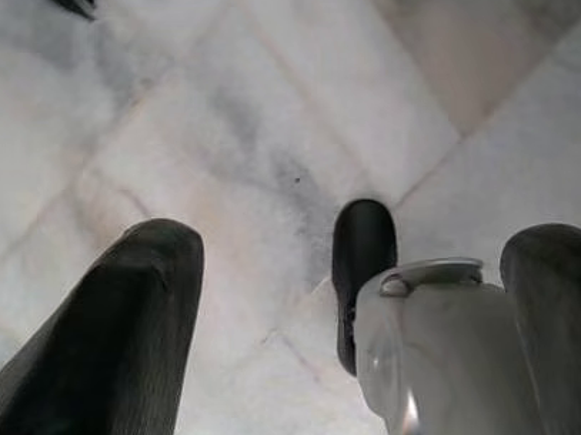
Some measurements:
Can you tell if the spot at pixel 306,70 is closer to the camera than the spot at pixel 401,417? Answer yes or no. no
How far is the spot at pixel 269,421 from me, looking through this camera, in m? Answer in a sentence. The spot at pixel 269,421 sits about 0.660 metres away.
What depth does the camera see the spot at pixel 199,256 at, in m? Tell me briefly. 0.098 metres from the camera.
